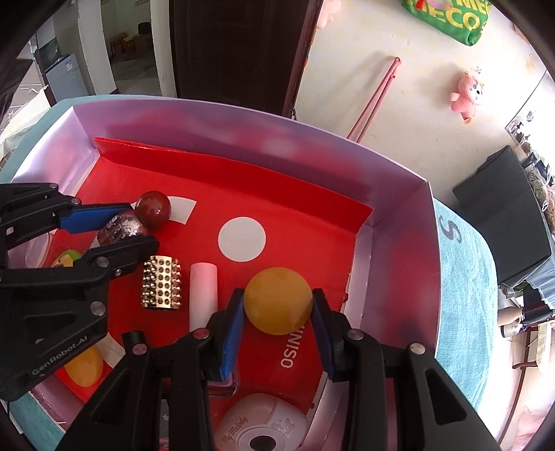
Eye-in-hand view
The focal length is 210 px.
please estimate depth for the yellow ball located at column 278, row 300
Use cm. 10.8
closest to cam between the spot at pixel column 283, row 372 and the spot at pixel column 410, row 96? spot at pixel column 283, row 372
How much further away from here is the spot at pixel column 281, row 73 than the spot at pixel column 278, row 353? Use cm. 47.0
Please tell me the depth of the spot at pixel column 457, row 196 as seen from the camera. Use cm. 94.1
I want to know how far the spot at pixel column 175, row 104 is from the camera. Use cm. 9.9
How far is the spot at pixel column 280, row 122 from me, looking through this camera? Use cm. 10.1
